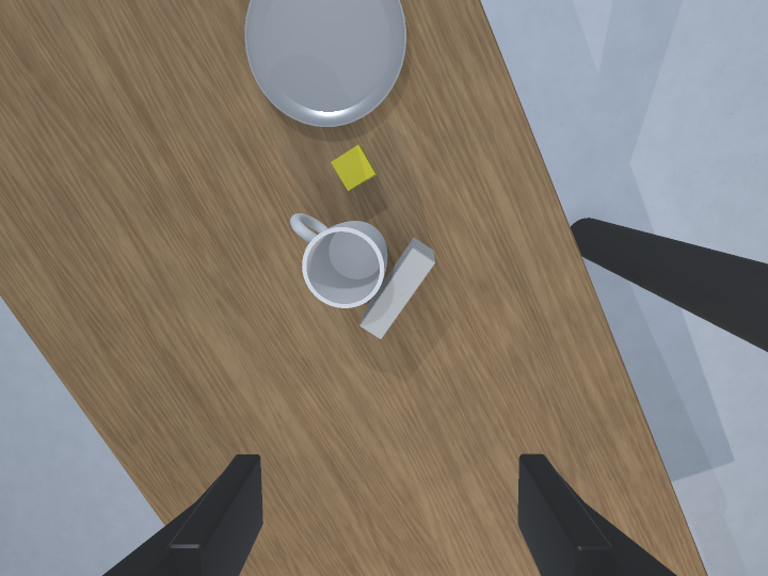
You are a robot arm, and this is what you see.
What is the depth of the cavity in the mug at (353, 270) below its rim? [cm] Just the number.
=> 8
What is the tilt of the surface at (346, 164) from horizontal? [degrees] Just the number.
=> 0
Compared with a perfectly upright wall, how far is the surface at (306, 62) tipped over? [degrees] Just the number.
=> 90
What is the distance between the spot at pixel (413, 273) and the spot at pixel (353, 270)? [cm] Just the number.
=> 9
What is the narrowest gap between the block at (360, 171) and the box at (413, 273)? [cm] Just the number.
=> 7
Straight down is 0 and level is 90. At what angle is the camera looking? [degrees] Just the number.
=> 16
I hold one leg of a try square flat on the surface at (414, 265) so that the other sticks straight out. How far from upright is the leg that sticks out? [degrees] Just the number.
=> 0
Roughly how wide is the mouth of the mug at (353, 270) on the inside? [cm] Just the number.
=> 6
